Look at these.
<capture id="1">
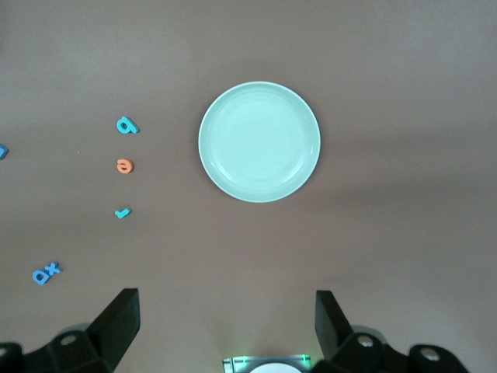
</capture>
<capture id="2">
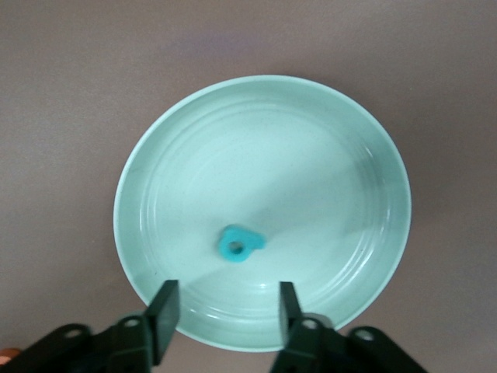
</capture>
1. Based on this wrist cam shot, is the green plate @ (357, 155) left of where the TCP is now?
no
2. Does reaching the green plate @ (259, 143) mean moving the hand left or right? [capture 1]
right
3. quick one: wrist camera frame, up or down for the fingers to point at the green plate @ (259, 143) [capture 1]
up
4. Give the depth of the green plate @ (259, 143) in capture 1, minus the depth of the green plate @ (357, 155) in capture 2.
30.5 cm
